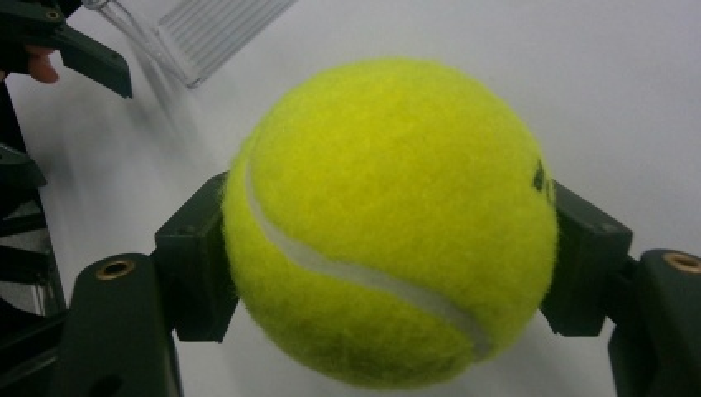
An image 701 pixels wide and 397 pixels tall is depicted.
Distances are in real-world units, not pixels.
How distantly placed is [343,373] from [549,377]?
0.101 m

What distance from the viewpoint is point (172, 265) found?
7.2cm

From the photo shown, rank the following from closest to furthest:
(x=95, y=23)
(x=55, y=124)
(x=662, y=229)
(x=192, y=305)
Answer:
(x=192, y=305), (x=662, y=229), (x=55, y=124), (x=95, y=23)

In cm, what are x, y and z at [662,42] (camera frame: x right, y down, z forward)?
(13.4, -6.7, 15.4)

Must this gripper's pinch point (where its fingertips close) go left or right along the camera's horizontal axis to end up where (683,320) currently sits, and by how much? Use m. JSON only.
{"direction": "right", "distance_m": 0.041}

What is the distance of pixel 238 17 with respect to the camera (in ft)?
0.854

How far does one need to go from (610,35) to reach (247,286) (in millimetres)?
192

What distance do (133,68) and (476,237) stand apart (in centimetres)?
32.5

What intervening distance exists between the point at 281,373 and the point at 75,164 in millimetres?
237

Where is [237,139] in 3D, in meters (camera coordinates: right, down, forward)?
(-0.069, -0.036, 0.219)

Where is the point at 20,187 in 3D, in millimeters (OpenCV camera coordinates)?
(-148, -5, 160)

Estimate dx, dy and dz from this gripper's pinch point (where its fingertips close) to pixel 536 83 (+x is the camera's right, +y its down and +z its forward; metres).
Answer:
(0.078, -0.060, 0.054)

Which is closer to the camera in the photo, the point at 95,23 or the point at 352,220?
the point at 352,220

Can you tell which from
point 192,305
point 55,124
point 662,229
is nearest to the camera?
point 192,305

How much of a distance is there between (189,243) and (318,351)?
0.033 m

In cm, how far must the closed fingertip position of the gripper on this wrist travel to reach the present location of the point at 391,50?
12.9

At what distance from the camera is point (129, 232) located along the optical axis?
8.79 inches

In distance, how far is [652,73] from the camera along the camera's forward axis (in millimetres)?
150

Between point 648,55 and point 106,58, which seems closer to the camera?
point 648,55

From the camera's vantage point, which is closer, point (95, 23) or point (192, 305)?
point (192, 305)

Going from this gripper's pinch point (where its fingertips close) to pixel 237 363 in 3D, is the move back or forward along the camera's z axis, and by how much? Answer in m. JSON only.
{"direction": "forward", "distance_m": 0.054}

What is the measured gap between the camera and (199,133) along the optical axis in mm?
234

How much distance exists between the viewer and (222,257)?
3.13 inches

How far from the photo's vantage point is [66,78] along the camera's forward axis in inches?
12.73

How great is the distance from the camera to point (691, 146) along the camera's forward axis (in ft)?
0.446

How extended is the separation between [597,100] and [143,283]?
0.180 metres

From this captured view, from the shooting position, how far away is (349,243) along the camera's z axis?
0.053m
